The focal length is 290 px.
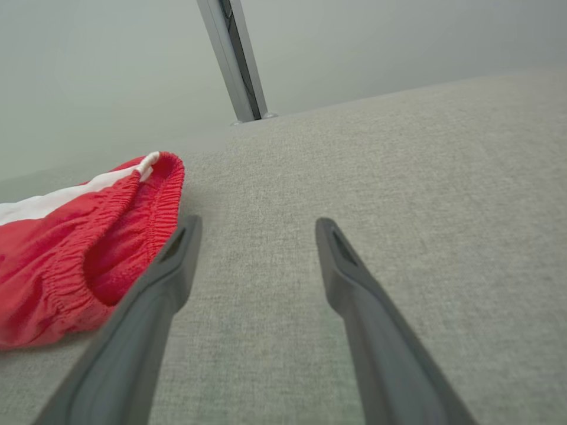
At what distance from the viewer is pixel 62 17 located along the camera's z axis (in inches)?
19.61

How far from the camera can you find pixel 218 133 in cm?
33.7

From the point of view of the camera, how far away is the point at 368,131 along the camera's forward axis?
254 mm

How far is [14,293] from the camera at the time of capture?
141 mm

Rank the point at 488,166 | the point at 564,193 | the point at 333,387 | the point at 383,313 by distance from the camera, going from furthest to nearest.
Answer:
the point at 488,166 > the point at 564,193 > the point at 333,387 > the point at 383,313

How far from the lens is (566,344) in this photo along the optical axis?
11.1 cm

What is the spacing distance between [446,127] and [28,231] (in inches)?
12.28

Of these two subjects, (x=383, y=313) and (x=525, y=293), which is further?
(x=525, y=293)

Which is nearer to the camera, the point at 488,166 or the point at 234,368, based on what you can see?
the point at 234,368

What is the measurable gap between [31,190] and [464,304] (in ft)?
1.522

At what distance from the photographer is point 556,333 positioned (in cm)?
11.4

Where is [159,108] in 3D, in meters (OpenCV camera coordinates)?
(-0.274, -0.230, 0.619)

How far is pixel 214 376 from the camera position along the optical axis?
0.125 metres

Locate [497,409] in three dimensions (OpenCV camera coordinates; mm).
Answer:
(73, 68, 101)

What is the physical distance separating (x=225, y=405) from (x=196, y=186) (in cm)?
16.9

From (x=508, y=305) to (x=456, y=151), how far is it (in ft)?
0.383

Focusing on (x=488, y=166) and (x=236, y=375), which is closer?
(x=236, y=375)

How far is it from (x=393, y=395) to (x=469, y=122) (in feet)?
0.778

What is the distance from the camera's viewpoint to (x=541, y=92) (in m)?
0.251

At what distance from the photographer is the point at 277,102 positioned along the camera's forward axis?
0.619m

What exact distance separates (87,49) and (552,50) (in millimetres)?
879

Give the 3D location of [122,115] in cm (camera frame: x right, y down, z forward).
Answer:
(-36.5, -22.1, 62.6)

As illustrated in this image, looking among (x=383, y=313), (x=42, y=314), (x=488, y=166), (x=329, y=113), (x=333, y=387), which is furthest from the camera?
(x=329, y=113)
